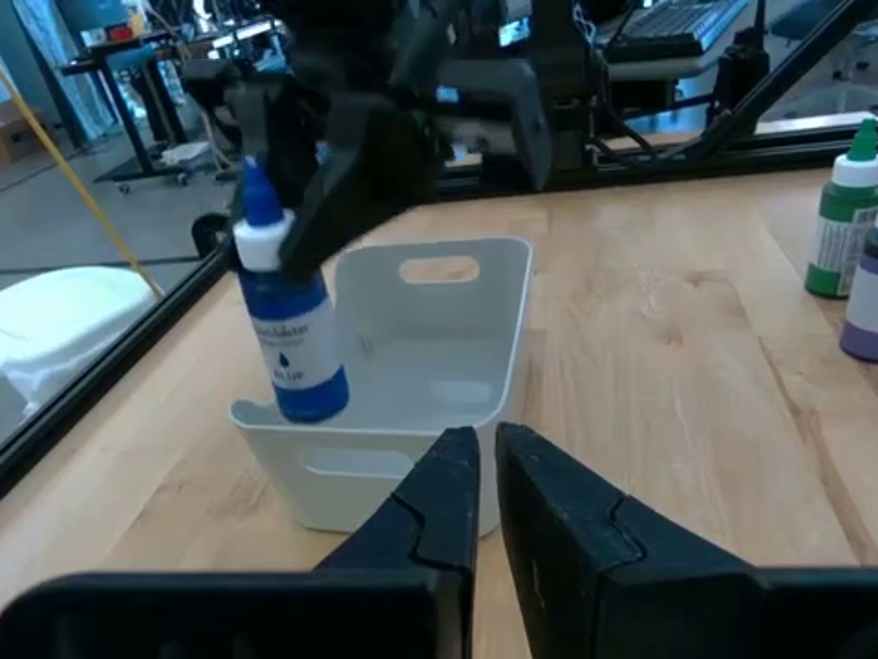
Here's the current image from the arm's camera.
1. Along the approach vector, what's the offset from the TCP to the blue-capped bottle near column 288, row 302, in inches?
5.6 in
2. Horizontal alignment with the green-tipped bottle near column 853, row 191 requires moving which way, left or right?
right
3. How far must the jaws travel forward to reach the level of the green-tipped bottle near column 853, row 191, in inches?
11.4 in
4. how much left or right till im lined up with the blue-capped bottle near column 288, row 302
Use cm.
6.8 cm to the left
